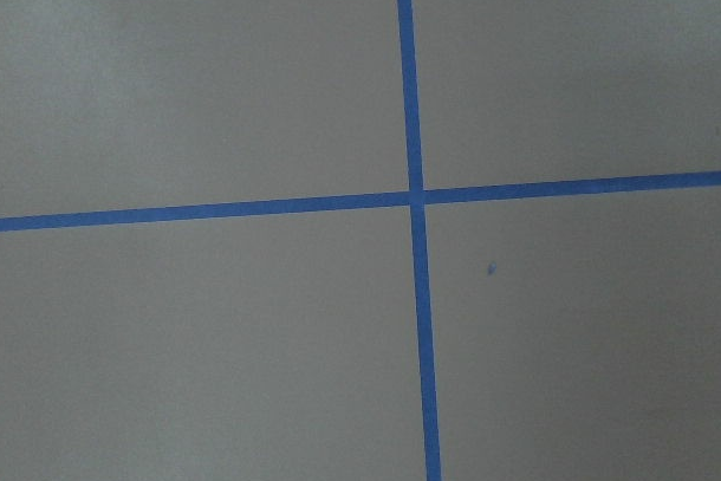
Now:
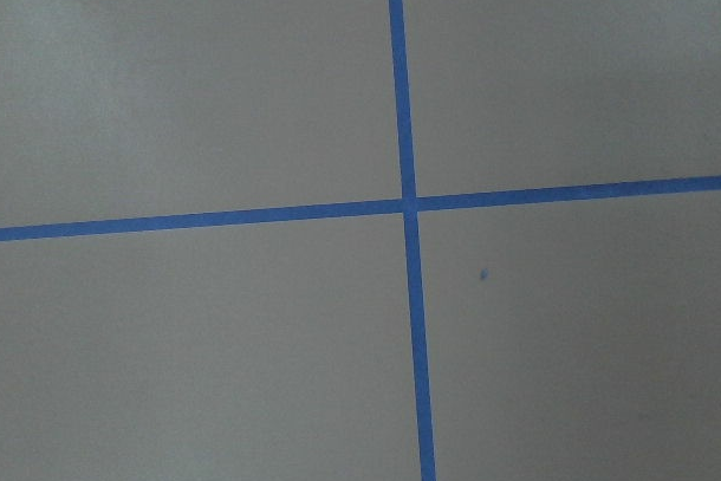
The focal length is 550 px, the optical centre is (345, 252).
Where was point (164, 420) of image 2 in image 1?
[167, 413]
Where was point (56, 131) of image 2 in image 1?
[57, 120]
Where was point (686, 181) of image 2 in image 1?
[697, 176]
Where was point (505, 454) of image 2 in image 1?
[511, 450]
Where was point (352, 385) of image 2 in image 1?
[357, 380]
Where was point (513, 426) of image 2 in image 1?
[520, 421]
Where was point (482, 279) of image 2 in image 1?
[490, 273]
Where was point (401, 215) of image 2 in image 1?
[408, 208]
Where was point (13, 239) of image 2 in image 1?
[14, 229]
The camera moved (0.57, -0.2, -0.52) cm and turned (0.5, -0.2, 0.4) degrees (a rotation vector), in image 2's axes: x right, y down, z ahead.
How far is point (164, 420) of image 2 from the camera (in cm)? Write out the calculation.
In image 1: (167, 413)
Lens distortion: small
With the camera's turn undone = (167, 413) rotated by (-0.5, 0.2, -0.4) degrees = (170, 419)
Parallax in x = 170 - 164 = 6 px, too small to triangulate
Depth by eye ≈ 40.0 cm
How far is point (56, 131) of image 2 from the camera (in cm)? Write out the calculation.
In image 1: (57, 120)
Lens distortion: small
With the camera's turn undone = (57, 120) rotated by (-0.5, 0.2, -0.4) degrees = (59, 127)
Parallax in y = 127 - 131 = -4 px, too small to triangulate
Depth by eye ≈ 42.1 cm
